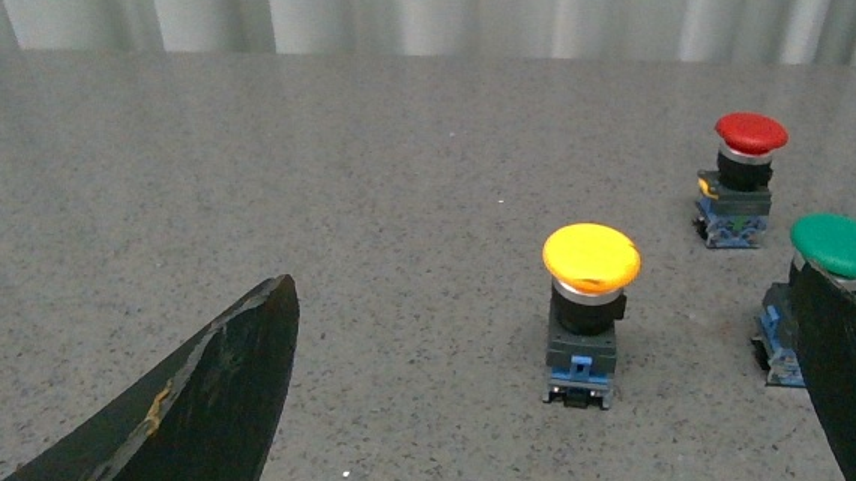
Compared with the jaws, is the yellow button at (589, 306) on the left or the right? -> My answer: right.
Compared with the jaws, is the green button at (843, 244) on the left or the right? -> My answer: right.
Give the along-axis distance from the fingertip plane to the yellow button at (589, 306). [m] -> About 0.099 m along the axis.
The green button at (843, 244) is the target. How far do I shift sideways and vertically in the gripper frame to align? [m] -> The sideways and vertical offset from the gripper's axis to the green button at (843, 244) is 0.141 m to the right and 0.086 m down.
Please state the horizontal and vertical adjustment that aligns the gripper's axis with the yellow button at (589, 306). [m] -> Move the gripper 0.034 m to the right and 0.101 m down.
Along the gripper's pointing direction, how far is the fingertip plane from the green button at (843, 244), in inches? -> It's 4.6 in.
